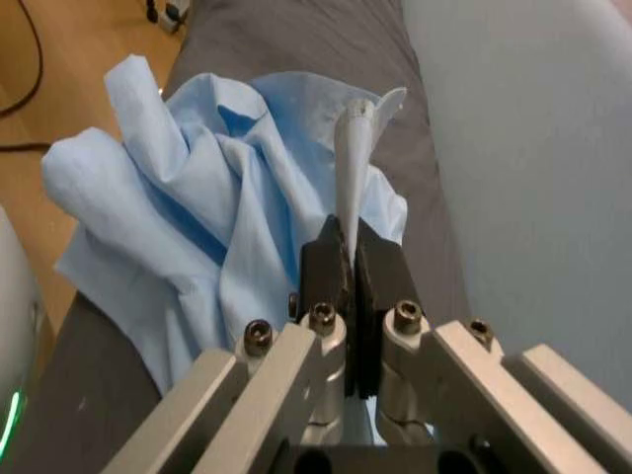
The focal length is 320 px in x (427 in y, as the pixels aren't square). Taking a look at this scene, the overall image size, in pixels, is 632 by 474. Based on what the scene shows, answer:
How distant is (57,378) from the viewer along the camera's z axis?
0.252 metres

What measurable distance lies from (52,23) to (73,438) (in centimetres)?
102.1

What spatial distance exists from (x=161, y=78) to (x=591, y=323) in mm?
1145

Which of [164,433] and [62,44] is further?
[62,44]

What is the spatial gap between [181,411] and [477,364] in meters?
0.063

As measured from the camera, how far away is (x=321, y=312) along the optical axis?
0.303 feet

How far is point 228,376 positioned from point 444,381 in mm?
50

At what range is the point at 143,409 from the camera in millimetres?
256

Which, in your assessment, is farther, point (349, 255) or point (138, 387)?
point (138, 387)

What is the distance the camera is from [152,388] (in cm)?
26.4

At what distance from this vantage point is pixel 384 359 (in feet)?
0.300

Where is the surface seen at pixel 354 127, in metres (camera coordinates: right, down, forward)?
(0.016, -0.032, 0.126)

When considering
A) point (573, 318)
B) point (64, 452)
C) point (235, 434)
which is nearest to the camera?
point (235, 434)

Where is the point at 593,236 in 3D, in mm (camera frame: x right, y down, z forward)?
(462, -3, 521)

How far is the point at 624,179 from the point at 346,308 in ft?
2.131

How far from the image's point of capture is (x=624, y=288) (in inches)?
18.65

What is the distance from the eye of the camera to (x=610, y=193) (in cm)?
52.1

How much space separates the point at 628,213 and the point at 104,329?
28.05 inches

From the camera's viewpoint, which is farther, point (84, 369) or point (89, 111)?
point (89, 111)

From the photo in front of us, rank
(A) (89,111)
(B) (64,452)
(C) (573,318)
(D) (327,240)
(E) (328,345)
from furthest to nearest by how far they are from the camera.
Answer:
1. (A) (89,111)
2. (C) (573,318)
3. (B) (64,452)
4. (D) (327,240)
5. (E) (328,345)

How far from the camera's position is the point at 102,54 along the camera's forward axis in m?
0.930

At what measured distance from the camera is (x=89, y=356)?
0.262 meters

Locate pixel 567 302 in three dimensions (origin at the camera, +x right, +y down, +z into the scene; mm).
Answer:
(420, 79, 523)
